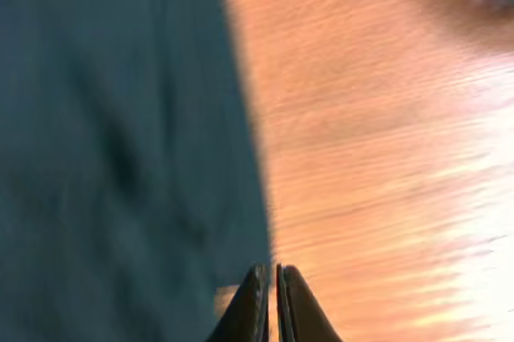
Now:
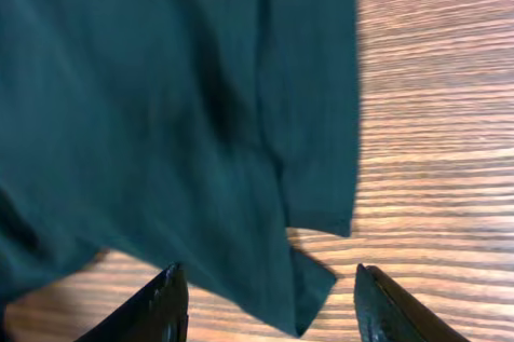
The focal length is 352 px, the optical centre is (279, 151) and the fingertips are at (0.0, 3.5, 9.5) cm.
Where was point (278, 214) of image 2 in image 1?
[202, 282]
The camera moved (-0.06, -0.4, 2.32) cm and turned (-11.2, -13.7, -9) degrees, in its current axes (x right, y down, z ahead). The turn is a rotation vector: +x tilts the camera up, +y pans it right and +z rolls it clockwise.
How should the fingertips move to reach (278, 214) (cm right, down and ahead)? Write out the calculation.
Match in image 1: (202, 282)
Lens distortion: small
Without the rotation = (202, 282) rotated by (11.2, 13.7, 9) degrees = (276, 200)
Shift in y = 200 - 214 = -14 px
Pixels from centre = 200 - 151 = 49 px
Depth = (focal length * move down - pixels from centre * move ahead) / shift = (352 * (-0.4) - 49 * 2.32) / (-14) = (-140.8 - 113.68) / (-14) = -254.48 / (-14) = 18.2 cm
Right of the camera = (x - centre x) * depth / focal length = (278 - 279) * 18.2 / 352 = -0.1 cm
Down from the camera = (y - centre y) * depth / focal length = (214 - 151) * 18.2 / 352 = 3.3 cm
Offset = (right, down, depth) - fingertips = (-0.1, 3.3, 18.2) - (0.0, 3.5, 9.5) = (-0.1, -0.2, 8.7) cm
Would the fingertips close on that exact spot? no
